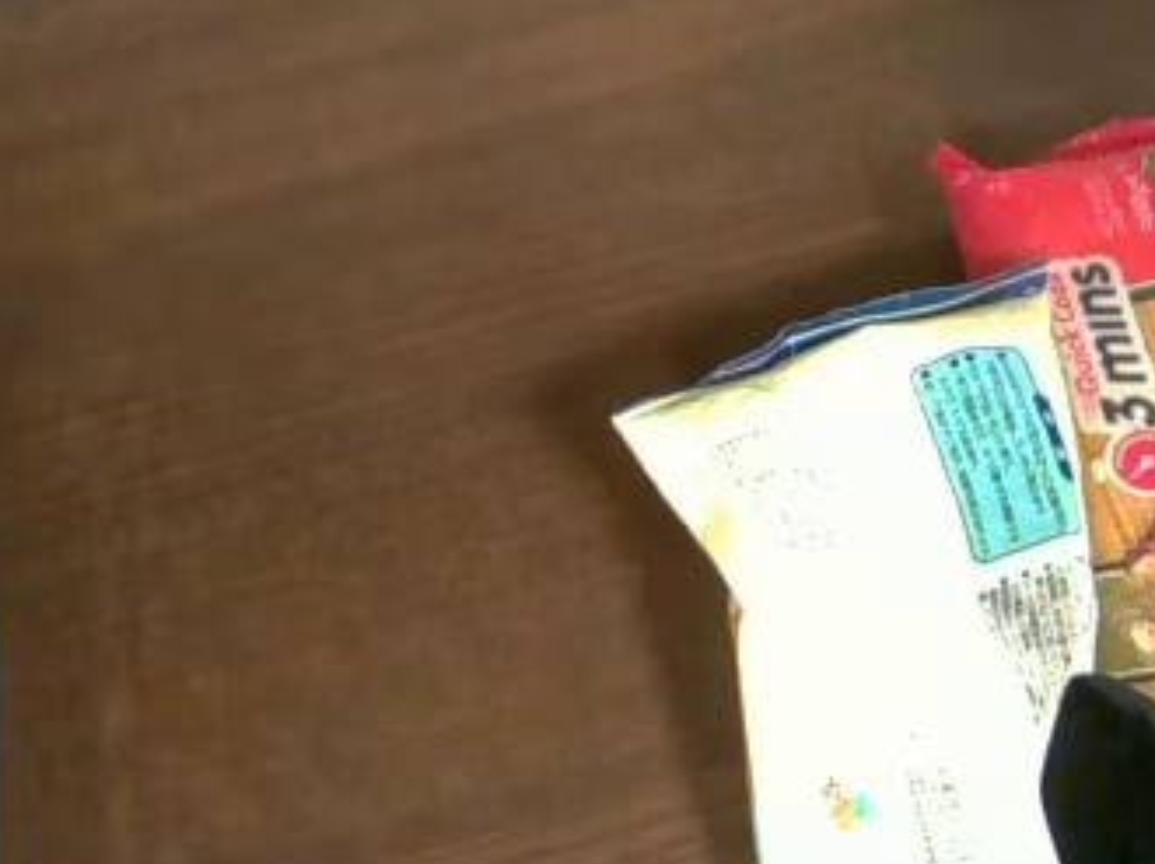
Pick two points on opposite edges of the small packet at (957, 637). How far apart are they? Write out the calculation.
Real size ≈ 9.5 cm
Edge pixels: (743, 678), (1094, 611)
Size in the image = √((1094 − 743)² + (678 − 611)²) = 357 px
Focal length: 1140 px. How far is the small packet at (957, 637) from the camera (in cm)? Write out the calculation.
Depth = focal length × real size ÷ size in the image = 1140 × 9.5 ÷ 357 = 30.3 cm
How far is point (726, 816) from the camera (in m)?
0.335
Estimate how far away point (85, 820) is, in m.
0.364
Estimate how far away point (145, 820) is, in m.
0.361
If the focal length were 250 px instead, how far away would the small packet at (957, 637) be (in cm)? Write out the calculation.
Depth = focal length × real size ÷ size in the image = 250 × 9.5 ÷ 357 = 6.7 cm
